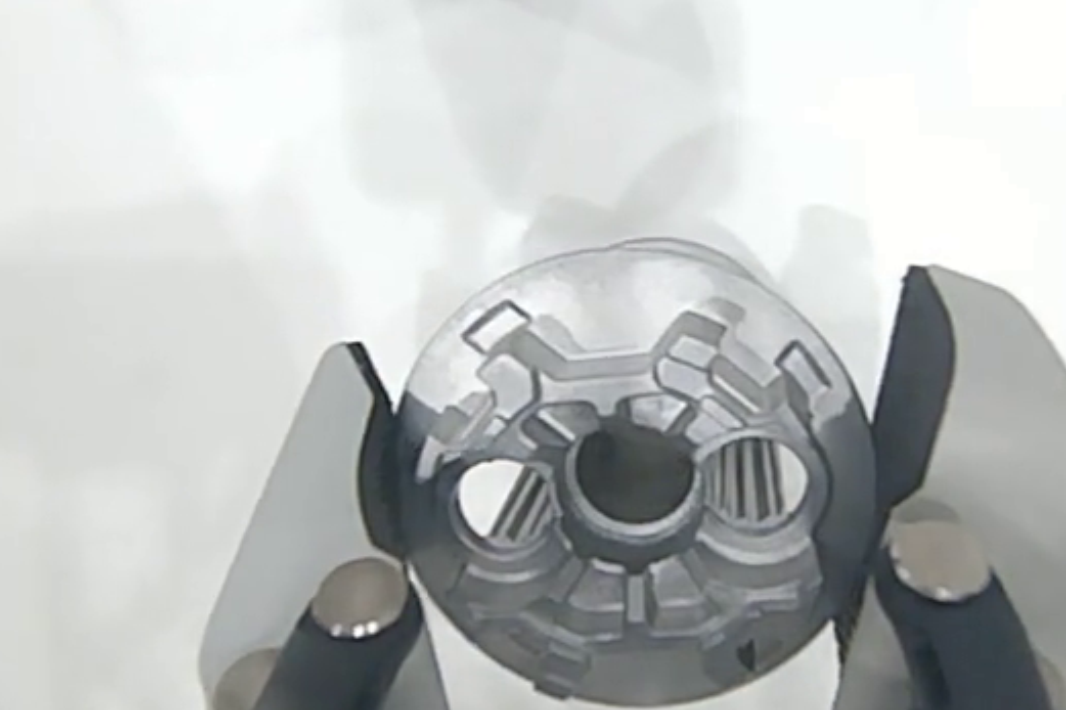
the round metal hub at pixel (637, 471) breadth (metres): 0.047
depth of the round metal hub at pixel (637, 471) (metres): 0.101
